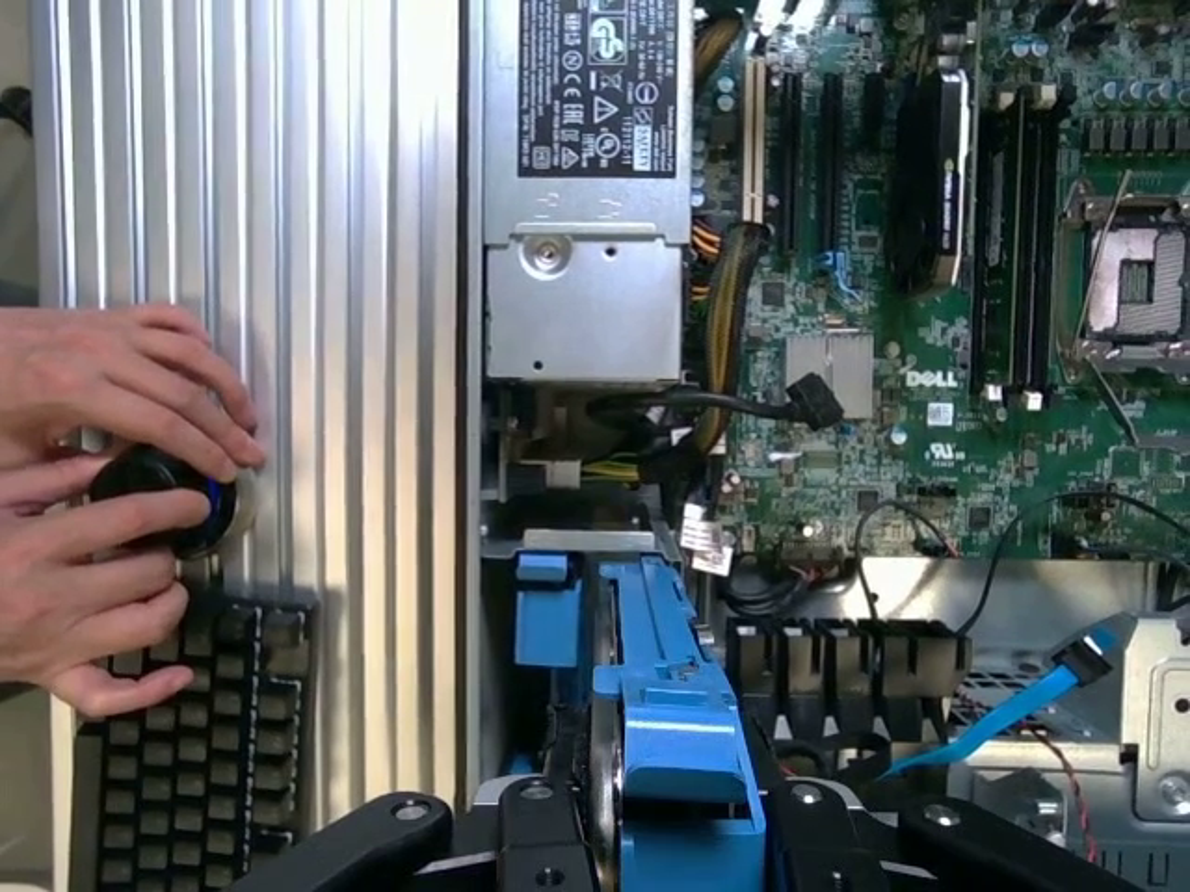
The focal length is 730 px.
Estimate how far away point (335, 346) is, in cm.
40.9
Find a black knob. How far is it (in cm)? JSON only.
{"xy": [142, 469], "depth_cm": 35.7}
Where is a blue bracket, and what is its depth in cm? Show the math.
Pixel: (547, 593)
Edge pixels: (548, 552), (548, 666)
Size in the image = 666 - 552 = 114 px
Actual size ≈ 4.0 cm
Distance = focal length × actual size / size in the image = 730 × 4.0 / 114 = 25.6 cm
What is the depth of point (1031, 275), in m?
0.363
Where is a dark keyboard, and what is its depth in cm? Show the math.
Pixel: (192, 779)
Edge pixels: (81, 740), (304, 752)
Size in the image = √((304 - 81)² + (752 - 740)²) = 223 px
Actual size ≈ 11.9 cm
Distance = focal length × actual size / size in the image = 730 × 11.9 / 223 = 39.0 cm
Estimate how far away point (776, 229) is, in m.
0.373
